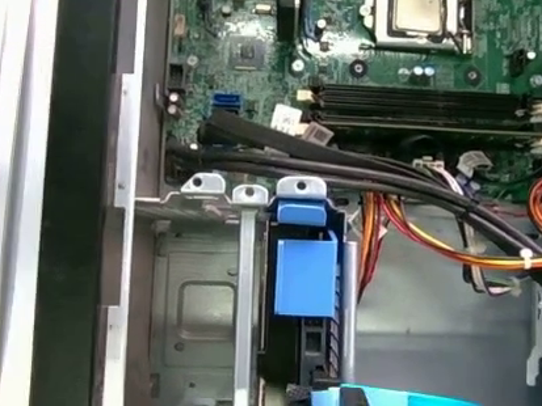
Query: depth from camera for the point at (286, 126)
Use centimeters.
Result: Approximately 26.6 cm
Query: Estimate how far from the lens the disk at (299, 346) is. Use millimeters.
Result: Approximately 181 mm
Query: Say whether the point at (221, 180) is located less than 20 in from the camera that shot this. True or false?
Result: True
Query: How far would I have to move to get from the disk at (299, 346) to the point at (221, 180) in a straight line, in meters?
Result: Approximately 0.064 m
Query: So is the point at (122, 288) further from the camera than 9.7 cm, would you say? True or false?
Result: True
